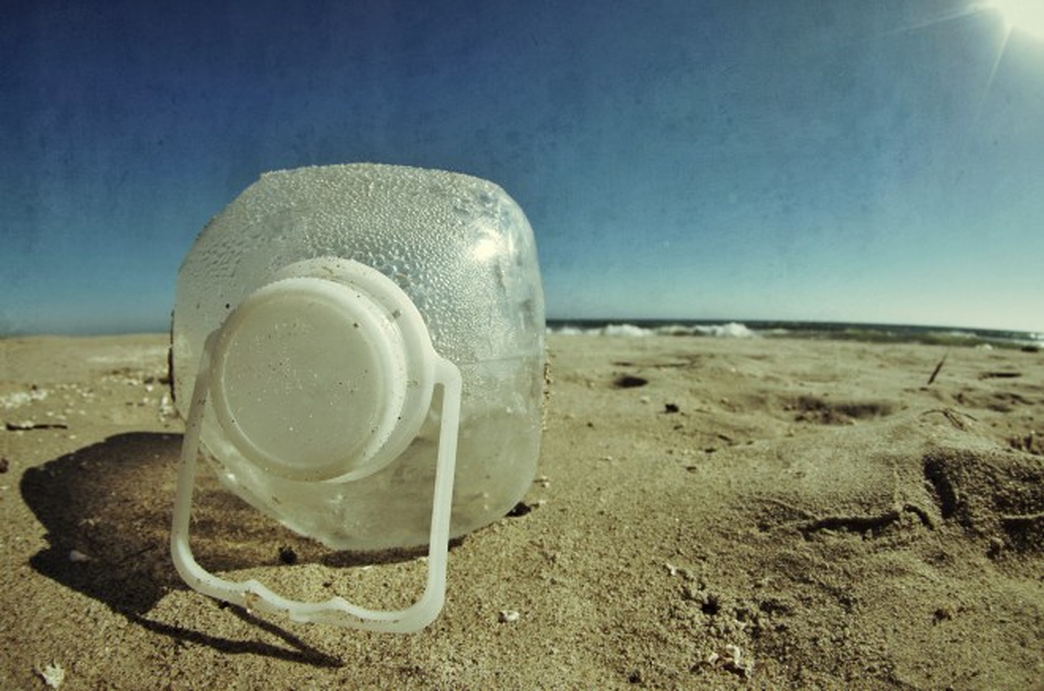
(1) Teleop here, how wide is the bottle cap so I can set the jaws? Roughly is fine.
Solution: approx. 0.06 m
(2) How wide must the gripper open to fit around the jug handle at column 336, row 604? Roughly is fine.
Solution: approx. 0.08 m
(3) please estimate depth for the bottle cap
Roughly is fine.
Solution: approx. 0.18 m
